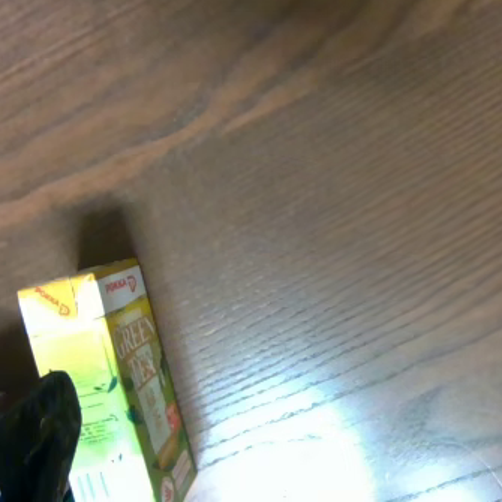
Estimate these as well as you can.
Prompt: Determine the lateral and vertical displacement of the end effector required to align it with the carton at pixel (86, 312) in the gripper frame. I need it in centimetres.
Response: left by 10 cm; down by 5 cm

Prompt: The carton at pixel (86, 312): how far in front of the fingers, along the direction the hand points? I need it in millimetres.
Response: 113 mm

